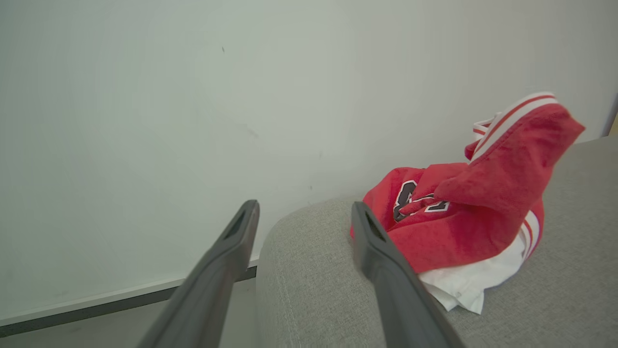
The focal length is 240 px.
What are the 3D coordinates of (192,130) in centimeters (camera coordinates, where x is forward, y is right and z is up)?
(50.3, -24.6, 13.4)

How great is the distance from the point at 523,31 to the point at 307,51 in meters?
0.618

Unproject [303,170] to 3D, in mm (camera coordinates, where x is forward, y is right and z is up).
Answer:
(612, -8, 60)

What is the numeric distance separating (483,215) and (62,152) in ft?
2.264

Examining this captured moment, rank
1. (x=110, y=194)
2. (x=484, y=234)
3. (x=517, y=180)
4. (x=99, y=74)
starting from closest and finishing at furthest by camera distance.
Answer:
(x=517, y=180) < (x=484, y=234) < (x=99, y=74) < (x=110, y=194)

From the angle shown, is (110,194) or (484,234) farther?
(110,194)

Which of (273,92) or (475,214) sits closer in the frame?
(475,214)

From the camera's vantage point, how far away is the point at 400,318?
6.1 cm

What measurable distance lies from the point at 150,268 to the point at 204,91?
47.4 cm

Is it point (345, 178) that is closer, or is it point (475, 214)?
point (475, 214)

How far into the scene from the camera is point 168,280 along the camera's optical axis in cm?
63.7

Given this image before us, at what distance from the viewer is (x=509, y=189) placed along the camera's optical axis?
14.9 cm

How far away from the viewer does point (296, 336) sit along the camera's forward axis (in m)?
0.217

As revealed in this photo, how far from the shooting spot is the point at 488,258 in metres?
0.183

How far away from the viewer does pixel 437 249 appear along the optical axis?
0.194 m

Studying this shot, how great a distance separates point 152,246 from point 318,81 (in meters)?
0.571

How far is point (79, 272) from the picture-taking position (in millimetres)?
561

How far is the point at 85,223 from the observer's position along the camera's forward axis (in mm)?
518

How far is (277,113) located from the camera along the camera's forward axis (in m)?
0.534

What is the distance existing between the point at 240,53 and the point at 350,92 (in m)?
0.257

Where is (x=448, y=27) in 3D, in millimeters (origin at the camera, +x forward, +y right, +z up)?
(547, 343, 402)

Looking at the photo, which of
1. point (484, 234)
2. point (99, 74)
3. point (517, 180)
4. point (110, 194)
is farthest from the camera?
point (110, 194)

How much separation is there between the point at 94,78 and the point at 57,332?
65.1 cm
